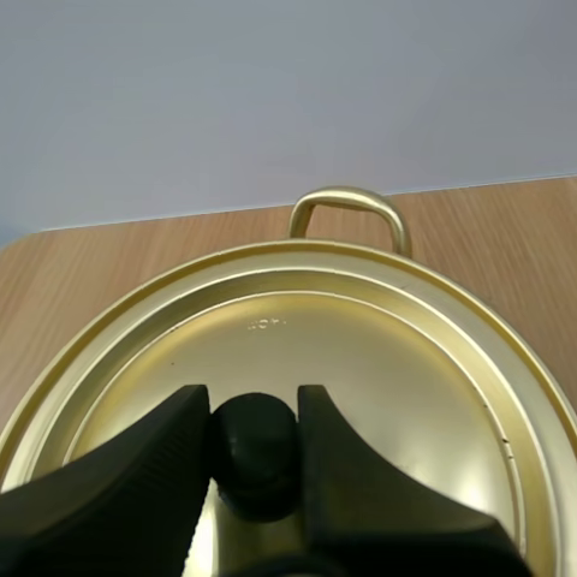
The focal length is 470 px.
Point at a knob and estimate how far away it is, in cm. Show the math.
Position in the image: (256, 464)
Endpoints: (254, 393), (254, 522)
Size in the image = 522 - 393 = 129 px
True size ≈ 3.0 cm
Depth = focal length · true size / size in the image = 470 · 3.0 / 129 = 10.9 cm
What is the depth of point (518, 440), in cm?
12.9
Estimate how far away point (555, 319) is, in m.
0.235
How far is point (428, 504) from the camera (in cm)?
6.1
